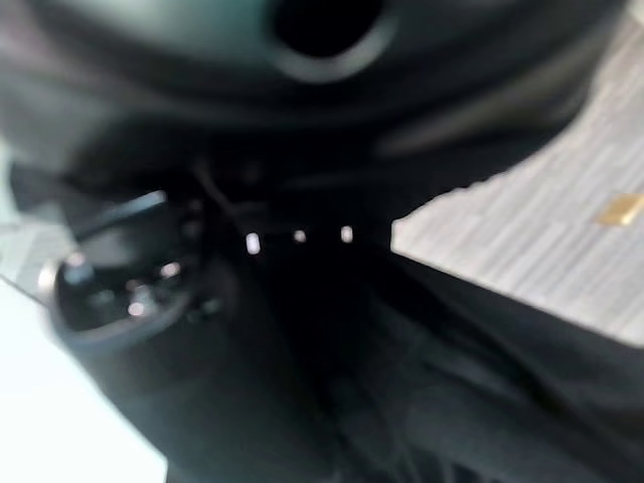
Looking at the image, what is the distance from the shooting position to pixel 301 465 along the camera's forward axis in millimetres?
74

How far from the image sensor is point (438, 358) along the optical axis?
84 mm

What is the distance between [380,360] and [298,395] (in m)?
0.026

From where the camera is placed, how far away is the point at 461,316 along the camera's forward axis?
88 mm

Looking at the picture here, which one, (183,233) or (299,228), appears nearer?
(183,233)

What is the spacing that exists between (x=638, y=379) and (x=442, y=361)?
0.176 ft

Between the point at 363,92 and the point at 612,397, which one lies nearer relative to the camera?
the point at 363,92

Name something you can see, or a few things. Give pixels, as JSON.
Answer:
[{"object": "black garment", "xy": [453, 401]}]

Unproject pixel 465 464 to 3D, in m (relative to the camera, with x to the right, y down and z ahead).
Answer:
(0.035, 0.052, 0.074)

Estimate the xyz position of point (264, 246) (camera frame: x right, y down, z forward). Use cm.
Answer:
(-1.7, -0.2, 9.1)

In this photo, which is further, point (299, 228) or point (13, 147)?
point (299, 228)

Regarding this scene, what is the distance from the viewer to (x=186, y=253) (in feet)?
0.180

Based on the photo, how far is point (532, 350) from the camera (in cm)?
8.6

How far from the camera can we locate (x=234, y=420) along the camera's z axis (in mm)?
60

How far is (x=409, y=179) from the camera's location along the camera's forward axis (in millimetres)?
61

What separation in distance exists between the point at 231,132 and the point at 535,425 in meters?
0.097

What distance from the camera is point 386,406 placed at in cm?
7.8

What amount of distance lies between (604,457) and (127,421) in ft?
0.350
